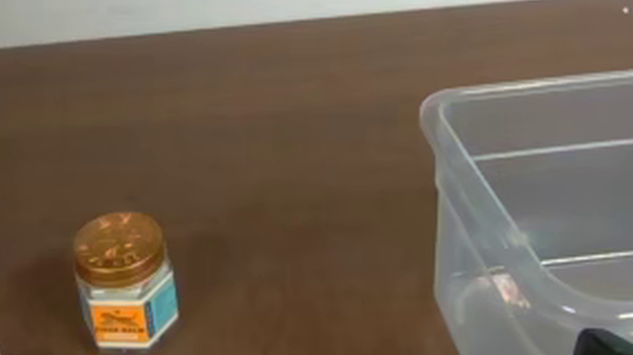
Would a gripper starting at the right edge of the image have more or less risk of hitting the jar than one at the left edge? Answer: less
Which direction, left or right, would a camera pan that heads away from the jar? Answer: right
